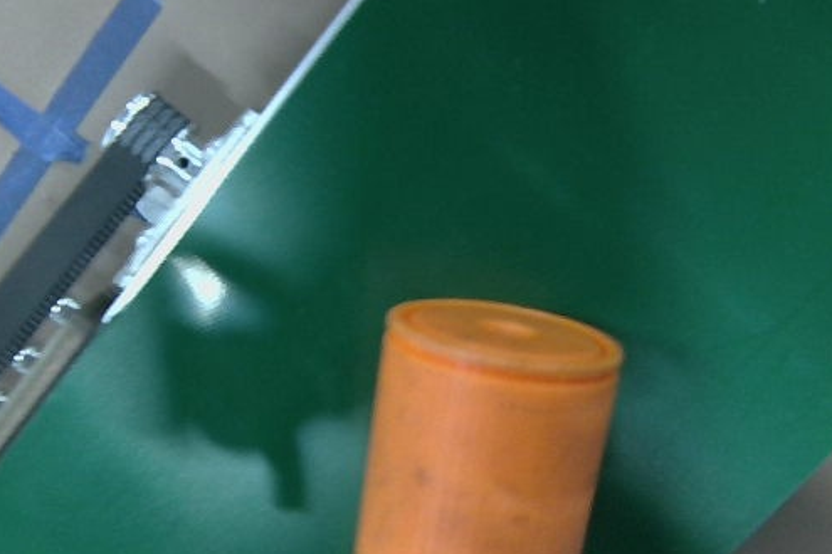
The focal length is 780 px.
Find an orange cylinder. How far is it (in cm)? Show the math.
Location: (479, 509)
Edges: (362, 502), (585, 533)
Span in the image = √((585 - 362)² + (533 - 502)²) = 225 px
Actual span ≈ 4.5 cm
Depth = focal length · actual span / span in the image = 780 · 4.5 / 225 = 15.6 cm
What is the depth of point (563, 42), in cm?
15.6
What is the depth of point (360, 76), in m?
0.155
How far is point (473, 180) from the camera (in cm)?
16.2
